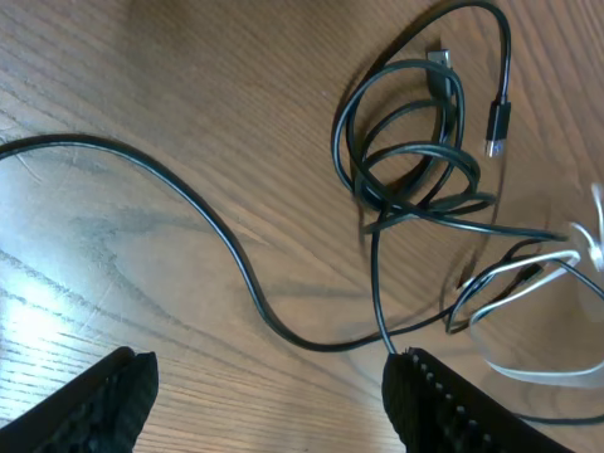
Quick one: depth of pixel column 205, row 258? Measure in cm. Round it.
Approx. 25 cm.
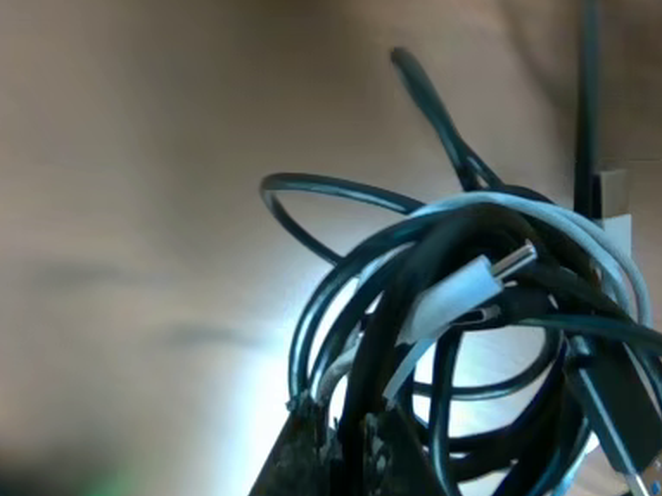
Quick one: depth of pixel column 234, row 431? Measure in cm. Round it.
Approx. 34 cm.
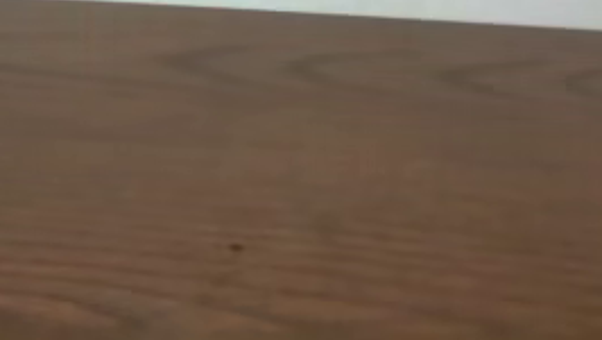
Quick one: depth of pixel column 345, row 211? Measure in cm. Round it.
Approx. 40 cm.
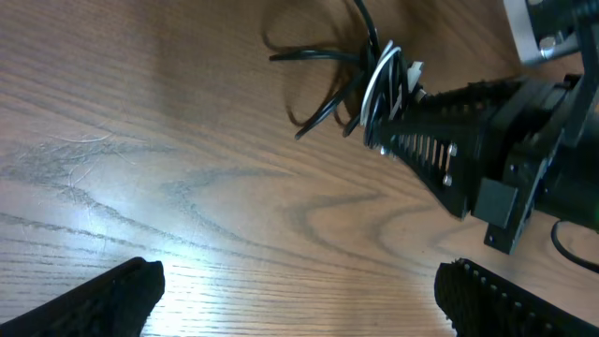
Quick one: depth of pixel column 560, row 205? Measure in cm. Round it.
Approx. 15 cm.
